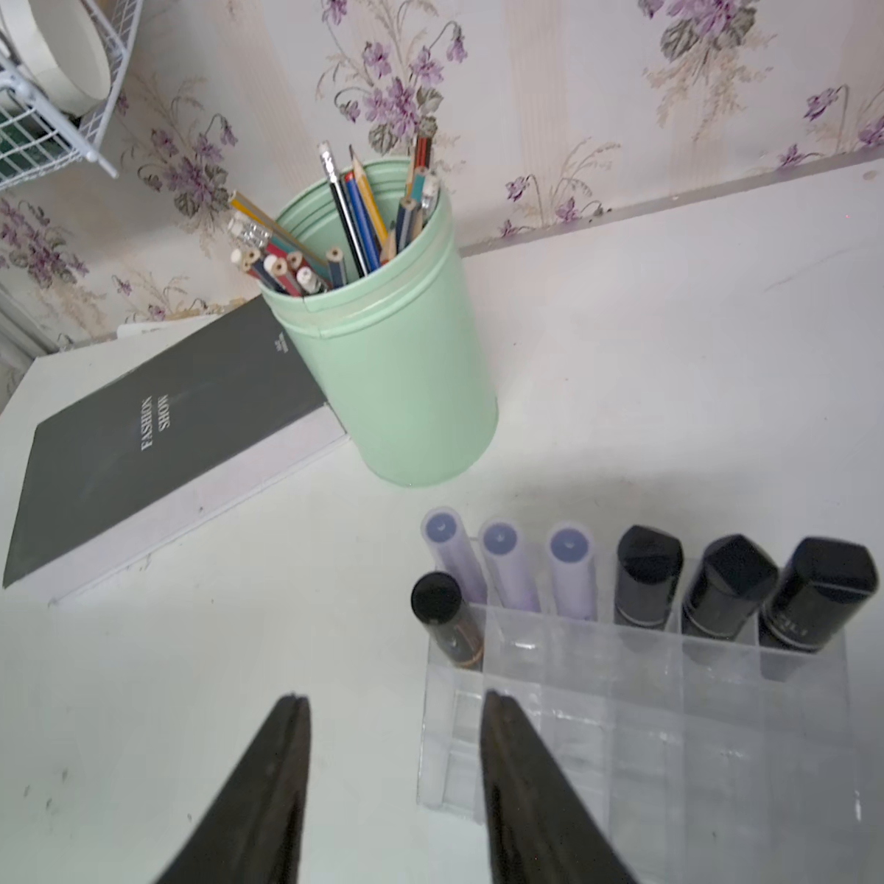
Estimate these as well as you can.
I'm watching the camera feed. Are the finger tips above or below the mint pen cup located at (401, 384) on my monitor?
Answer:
Below.
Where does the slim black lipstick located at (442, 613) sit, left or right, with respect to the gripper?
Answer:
Right.
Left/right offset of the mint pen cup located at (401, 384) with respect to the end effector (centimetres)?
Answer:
Right 0.6 centimeters.
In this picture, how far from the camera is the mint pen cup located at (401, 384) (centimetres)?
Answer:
About 26.3 centimeters.
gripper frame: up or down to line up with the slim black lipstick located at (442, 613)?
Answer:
Down.
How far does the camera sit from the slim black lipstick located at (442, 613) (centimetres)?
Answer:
About 18.4 centimeters.
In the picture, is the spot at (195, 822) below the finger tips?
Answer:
Yes.
